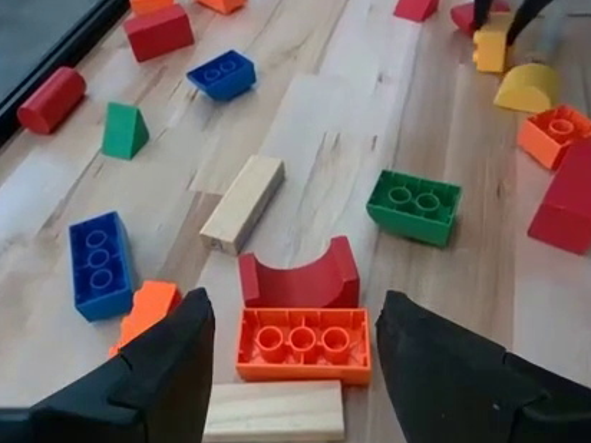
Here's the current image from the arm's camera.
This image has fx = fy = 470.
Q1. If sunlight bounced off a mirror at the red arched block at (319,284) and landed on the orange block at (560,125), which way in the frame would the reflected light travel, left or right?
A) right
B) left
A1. A

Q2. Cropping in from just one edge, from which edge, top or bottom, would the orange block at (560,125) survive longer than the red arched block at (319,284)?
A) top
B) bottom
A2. B

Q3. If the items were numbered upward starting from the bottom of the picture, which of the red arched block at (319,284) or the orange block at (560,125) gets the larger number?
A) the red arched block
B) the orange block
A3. B

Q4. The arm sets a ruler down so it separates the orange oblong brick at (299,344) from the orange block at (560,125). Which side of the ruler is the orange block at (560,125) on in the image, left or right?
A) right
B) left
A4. A

